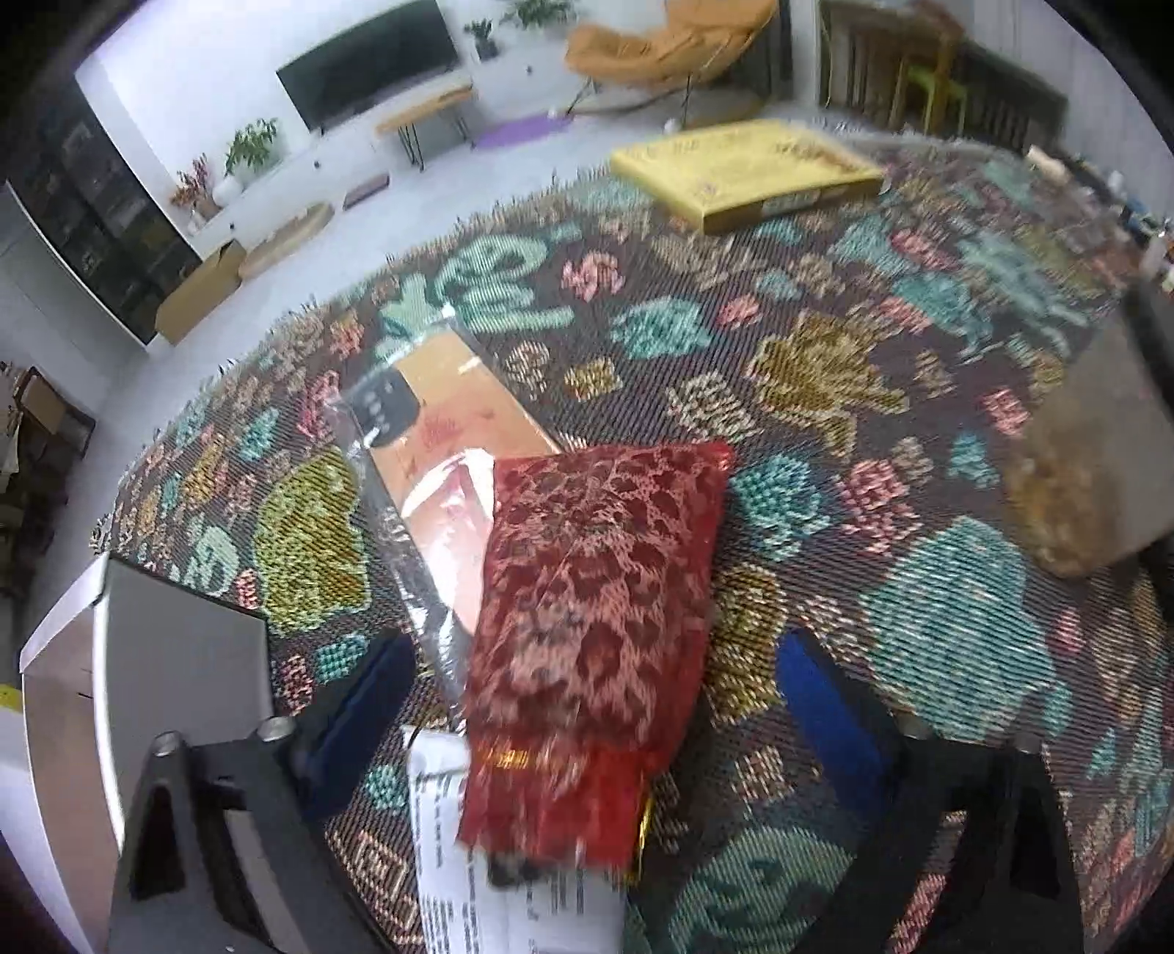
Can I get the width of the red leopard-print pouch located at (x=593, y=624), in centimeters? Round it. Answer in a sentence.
The red leopard-print pouch located at (x=593, y=624) is roughly 6 centimeters across.
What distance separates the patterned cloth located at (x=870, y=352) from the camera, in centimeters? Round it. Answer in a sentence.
Relative to the camera, the patterned cloth located at (x=870, y=352) sits at a depth of 19 centimeters.
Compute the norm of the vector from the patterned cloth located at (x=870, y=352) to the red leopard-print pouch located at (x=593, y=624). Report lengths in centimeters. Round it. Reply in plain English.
Straight-line distance, the patterned cloth located at (x=870, y=352) to the red leopard-print pouch located at (x=593, y=624): 20 centimeters.
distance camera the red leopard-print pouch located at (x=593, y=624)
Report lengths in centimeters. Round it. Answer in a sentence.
The estimated depth of the red leopard-print pouch located at (x=593, y=624) from the camera is 11 centimeters.
